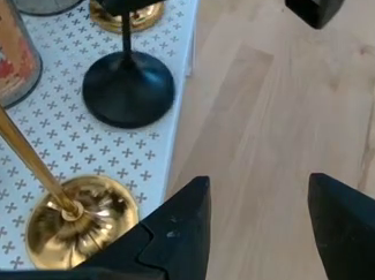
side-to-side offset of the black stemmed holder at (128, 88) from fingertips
77 millimeters to the left or so.
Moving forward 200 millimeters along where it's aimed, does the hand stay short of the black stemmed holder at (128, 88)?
no
